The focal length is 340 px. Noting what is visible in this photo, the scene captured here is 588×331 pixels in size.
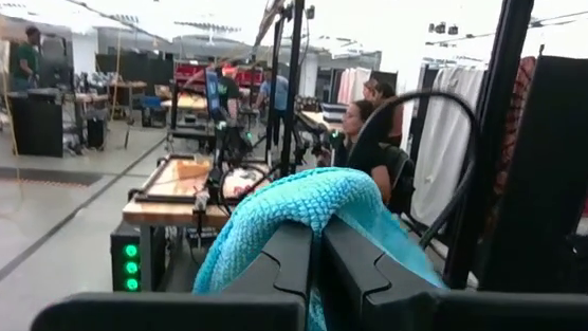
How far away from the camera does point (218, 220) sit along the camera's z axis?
5.367ft

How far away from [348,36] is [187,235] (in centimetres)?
384.6

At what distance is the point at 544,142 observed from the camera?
203.5cm

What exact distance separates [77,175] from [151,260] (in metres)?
3.237

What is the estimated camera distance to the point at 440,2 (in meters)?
4.832

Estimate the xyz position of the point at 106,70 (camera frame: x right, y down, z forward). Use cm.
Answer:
(-303.1, -153.5, 540.1)

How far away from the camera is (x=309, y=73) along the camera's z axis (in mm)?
5284

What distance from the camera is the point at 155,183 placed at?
1.935 m

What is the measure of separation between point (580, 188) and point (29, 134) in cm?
613.4

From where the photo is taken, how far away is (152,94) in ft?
18.162

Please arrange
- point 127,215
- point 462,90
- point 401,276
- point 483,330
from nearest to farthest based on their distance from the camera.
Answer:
point 483,330 → point 401,276 → point 127,215 → point 462,90

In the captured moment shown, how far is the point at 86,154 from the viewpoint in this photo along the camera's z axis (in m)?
5.276

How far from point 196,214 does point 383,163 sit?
1260mm

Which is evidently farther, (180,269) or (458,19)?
(458,19)

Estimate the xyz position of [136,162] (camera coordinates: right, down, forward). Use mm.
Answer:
(-2419, -48, 5174)

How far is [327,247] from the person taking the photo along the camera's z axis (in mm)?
83

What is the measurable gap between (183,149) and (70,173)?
256.8 centimetres

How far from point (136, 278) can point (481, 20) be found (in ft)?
16.596

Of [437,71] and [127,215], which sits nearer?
[127,215]

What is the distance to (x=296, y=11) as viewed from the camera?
160.4 centimetres

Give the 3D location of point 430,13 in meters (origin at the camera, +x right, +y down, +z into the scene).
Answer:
(1.944, -2.168, 4.916)

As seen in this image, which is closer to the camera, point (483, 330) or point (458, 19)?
point (483, 330)

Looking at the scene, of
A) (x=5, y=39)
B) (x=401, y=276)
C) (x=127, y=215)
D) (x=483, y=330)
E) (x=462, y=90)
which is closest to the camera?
(x=483, y=330)
